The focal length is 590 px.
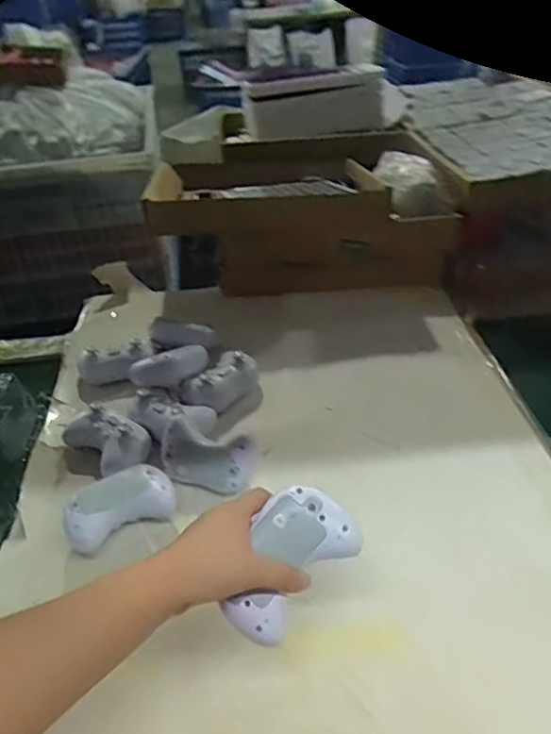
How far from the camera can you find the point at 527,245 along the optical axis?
0.936 metres

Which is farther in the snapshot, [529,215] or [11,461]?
[529,215]

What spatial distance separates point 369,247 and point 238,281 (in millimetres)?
227

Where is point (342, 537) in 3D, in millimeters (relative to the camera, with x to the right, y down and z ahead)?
(48, 123, 422)

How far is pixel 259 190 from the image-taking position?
1063 millimetres

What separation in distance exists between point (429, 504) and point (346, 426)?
189mm

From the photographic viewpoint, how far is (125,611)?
1.099ft

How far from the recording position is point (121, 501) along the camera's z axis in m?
0.611

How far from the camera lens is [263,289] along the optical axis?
999 millimetres

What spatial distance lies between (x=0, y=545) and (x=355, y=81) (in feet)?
3.776

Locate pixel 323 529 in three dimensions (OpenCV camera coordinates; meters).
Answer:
(0.034, 0.117, 0.423)

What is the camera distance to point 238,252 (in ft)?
3.204

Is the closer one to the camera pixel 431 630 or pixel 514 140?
pixel 431 630

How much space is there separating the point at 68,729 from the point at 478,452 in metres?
0.516

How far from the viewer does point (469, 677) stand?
49.2 centimetres

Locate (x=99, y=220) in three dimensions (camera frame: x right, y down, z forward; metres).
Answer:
(-0.479, -0.400, 1.595)

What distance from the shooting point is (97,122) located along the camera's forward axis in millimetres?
1505

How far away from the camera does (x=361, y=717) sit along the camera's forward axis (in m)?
0.465

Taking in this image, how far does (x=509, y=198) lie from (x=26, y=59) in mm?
1536

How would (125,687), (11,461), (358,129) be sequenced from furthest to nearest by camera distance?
(358,129), (11,461), (125,687)

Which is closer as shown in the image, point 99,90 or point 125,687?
point 125,687

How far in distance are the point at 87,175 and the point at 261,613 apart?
1337 millimetres

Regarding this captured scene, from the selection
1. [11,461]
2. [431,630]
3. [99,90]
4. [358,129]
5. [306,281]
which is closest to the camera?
[431,630]
